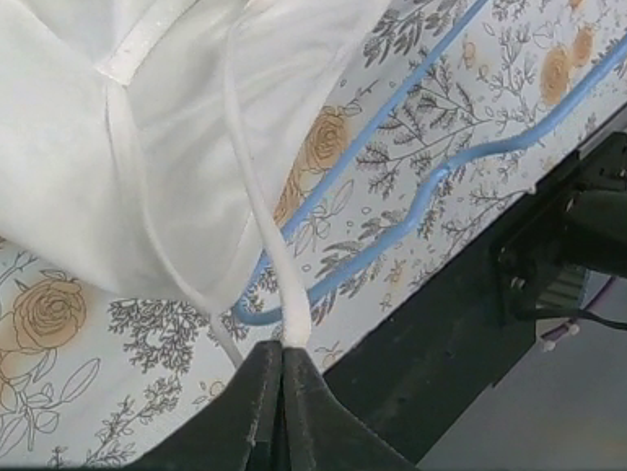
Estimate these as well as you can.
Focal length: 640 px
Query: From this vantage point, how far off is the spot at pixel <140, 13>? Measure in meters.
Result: About 0.22 meters
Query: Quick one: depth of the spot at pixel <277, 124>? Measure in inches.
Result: About 10 inches
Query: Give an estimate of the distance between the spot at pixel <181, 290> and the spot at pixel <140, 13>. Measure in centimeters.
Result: About 10 centimeters
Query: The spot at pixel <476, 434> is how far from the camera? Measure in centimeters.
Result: About 48 centimeters
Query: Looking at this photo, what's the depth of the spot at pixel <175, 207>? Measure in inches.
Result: About 9 inches
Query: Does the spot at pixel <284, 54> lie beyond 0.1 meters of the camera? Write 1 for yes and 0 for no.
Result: 1
